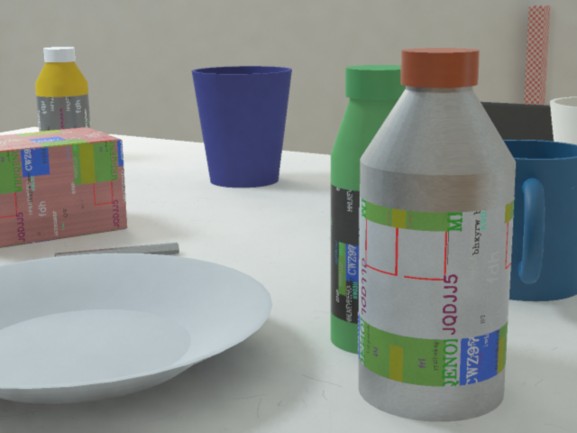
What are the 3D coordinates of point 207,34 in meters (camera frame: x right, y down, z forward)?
(-0.292, -0.656, 3.265)

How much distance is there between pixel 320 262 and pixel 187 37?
9.158 ft

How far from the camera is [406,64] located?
1.135ft

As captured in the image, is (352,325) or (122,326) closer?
(352,325)

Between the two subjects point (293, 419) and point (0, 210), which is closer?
point (293, 419)

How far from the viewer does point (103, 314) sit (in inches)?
18.36

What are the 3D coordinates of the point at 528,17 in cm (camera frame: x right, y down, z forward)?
(93.2, -77.1, 350.4)

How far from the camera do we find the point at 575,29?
11.863 feet

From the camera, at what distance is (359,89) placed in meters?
0.400

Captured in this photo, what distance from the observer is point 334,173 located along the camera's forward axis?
1.357 ft

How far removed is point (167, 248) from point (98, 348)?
16.8cm

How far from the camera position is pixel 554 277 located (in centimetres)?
48.9

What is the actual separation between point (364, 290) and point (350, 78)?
0.100 metres

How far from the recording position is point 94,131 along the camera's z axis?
67.3cm

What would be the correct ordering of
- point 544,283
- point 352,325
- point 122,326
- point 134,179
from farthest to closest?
point 134,179, point 544,283, point 122,326, point 352,325

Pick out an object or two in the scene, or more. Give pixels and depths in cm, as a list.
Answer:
- bottle [61, 92]: 88.8 cm

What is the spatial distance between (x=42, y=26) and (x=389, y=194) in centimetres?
298.7

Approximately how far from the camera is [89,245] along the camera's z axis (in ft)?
1.999
